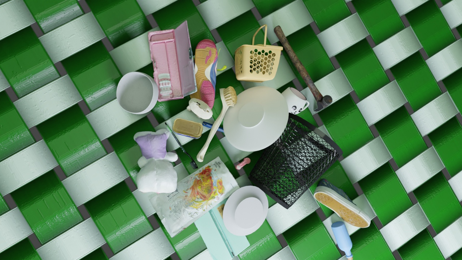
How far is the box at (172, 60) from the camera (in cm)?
108.1
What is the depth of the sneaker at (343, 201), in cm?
114.8
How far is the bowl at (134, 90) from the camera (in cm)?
105.9
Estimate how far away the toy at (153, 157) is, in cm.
105.6
